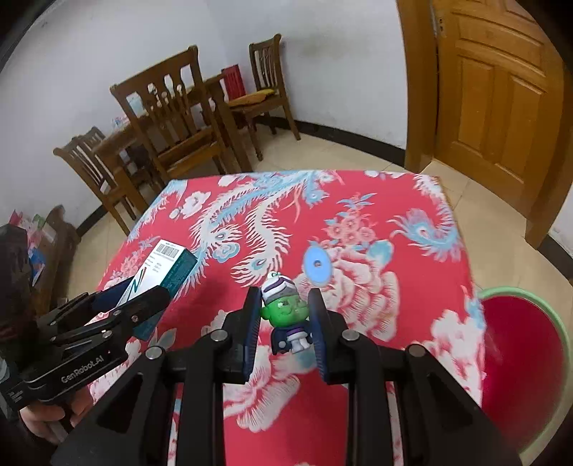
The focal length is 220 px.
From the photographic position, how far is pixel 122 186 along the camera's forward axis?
3.132 ft

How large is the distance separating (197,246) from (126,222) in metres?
1.80

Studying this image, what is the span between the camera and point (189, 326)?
219 millimetres

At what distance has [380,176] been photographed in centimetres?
31.5

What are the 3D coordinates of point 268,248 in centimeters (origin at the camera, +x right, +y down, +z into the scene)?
(-2.0, 1.4, 27.0)

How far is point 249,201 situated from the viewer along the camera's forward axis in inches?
13.54

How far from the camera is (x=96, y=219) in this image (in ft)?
6.02

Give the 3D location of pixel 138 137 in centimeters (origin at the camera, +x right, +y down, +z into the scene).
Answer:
(-66.8, -45.6, 76.7)

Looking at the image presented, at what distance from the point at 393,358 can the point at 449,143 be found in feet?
4.89

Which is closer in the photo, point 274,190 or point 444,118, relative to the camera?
point 274,190

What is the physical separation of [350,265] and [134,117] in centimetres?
103.8

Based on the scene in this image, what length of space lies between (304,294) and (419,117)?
116.6 centimetres

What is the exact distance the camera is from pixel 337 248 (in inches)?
9.69

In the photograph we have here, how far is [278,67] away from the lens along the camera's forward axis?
125.2 centimetres

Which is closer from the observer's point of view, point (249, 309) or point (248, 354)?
point (248, 354)

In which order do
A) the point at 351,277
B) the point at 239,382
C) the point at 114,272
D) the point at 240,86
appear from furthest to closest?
the point at 240,86 > the point at 114,272 > the point at 351,277 > the point at 239,382

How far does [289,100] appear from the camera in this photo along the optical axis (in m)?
1.60

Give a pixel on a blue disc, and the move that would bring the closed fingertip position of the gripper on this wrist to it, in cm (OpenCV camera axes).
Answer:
(317, 264), offset (3.5, -0.7, 10.8)

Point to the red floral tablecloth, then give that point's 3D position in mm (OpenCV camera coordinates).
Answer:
(358, 215), at (95, -28, 272)
